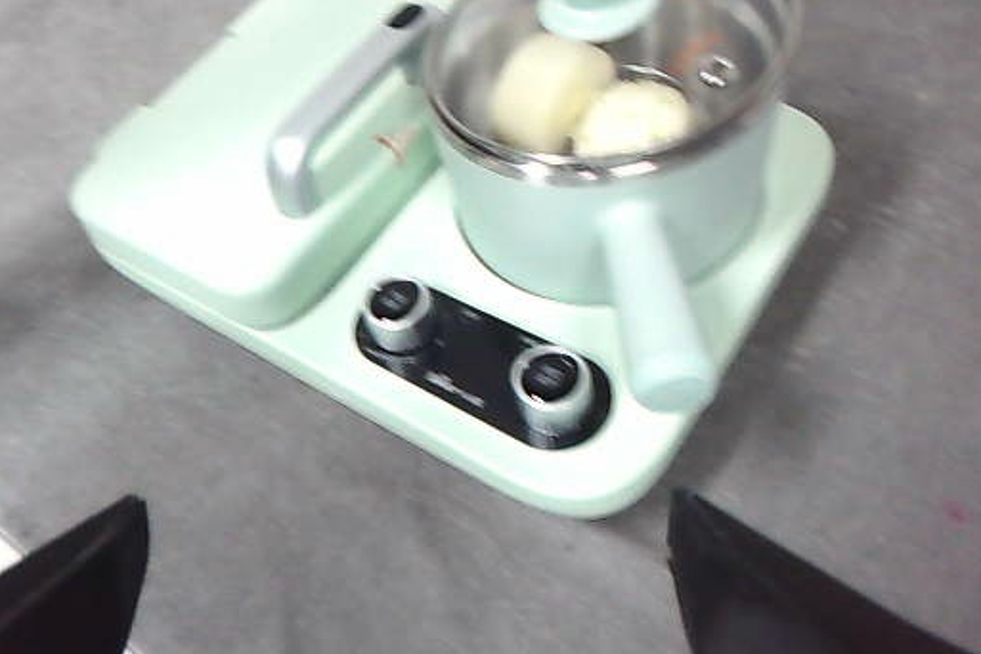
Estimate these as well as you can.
Would a 10 cm advance of the TCP along its approach vector fall short of the mint-green griddle at [173, 201]? (yes/no) -> yes
I'm aiming for the mint-green griddle at [173, 201]: left or right from here? -> left
